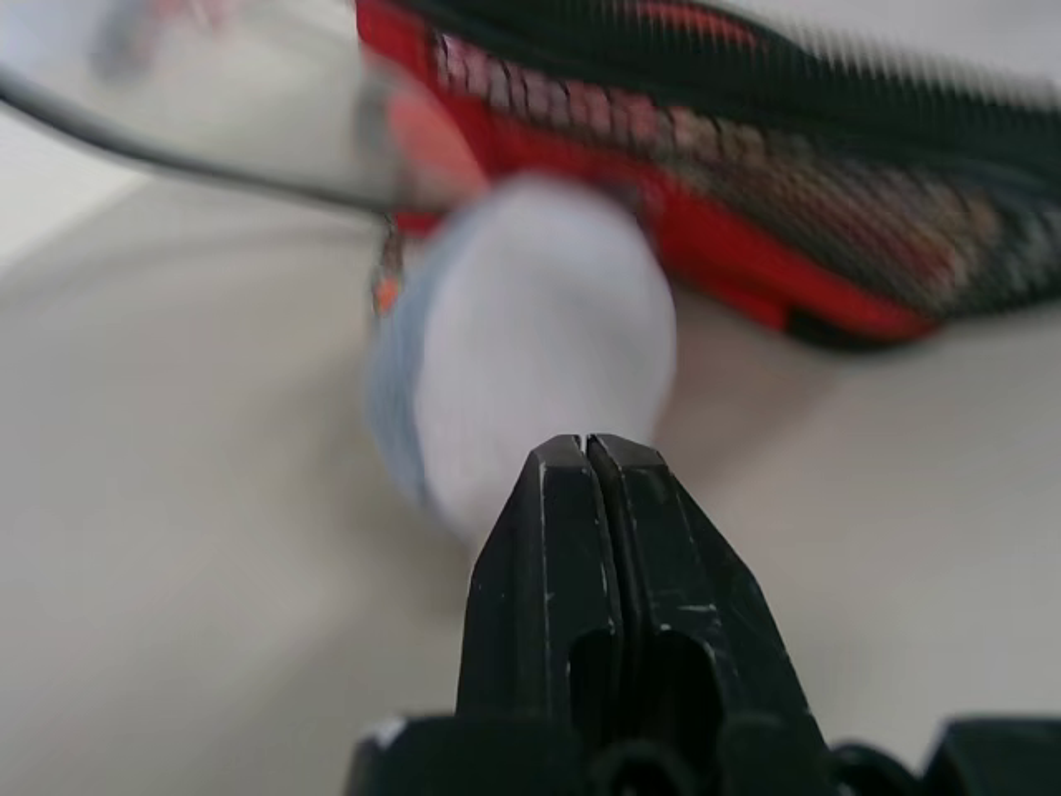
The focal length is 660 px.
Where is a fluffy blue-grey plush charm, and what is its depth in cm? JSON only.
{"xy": [528, 330], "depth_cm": 12.6}
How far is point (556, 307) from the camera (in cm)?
12.9
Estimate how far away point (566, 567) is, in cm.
6.4
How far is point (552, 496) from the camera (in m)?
0.07
